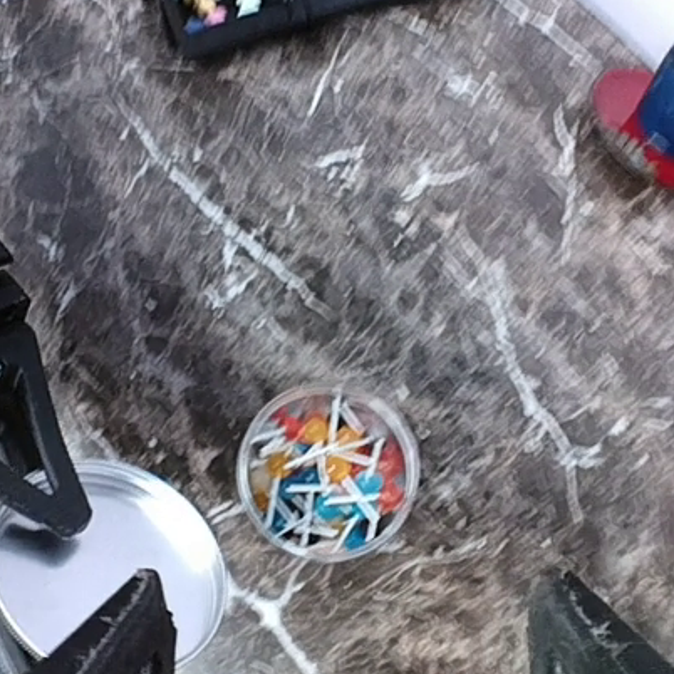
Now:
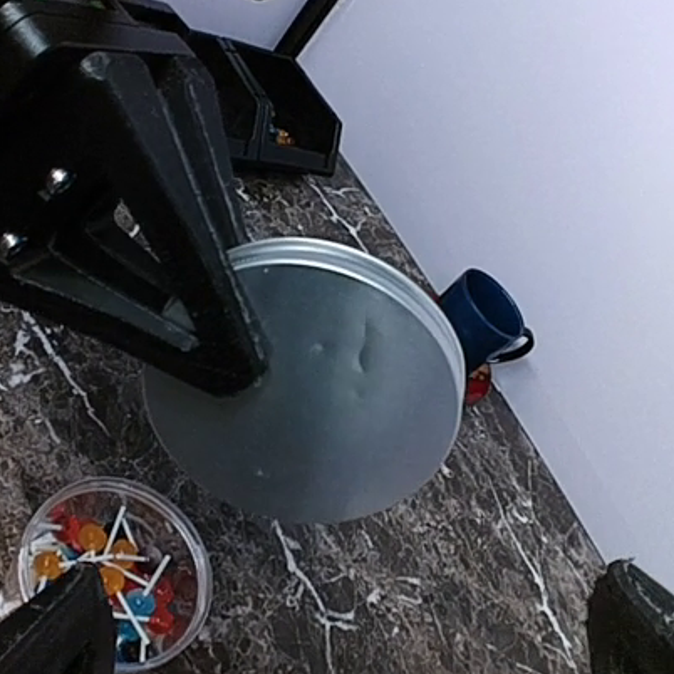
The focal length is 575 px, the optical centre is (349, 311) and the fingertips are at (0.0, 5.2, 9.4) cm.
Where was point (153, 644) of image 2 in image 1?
[383, 519]
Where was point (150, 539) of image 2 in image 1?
[371, 420]
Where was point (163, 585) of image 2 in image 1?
[387, 462]
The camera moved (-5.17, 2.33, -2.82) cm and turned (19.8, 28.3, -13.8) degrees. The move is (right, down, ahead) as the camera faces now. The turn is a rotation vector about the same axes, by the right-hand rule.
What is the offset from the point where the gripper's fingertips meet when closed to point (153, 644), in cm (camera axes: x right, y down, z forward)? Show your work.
Same point in image 1: (383, 519)
Lens distortion: too large to triangulate
Depth by eye ≈ 23.4 cm
Right of the camera ≈ -9.5 cm
Down from the camera ≈ 16.0 cm
Offset = (right, down, depth) − fingertips = (-9.5, 16.0, 23.4) − (0.0, 5.2, 9.4) = (-9.5, 10.8, 14.0) cm
Would the fingertips close on that exact spot? no
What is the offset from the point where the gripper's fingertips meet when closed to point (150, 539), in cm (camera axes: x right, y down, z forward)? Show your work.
Same point in image 1: (371, 420)
Lens distortion: too large to triangulate
Depth by eye ≈ 25.5 cm
Right of the camera ≈ -9.8 cm
Down from the camera ≈ 11.1 cm
Offset = (right, down, depth) − fingertips = (-9.8, 11.1, 25.5) − (0.0, 5.2, 9.4) = (-9.8, 5.9, 16.1) cm
Would the fingertips close on that exact spot? no
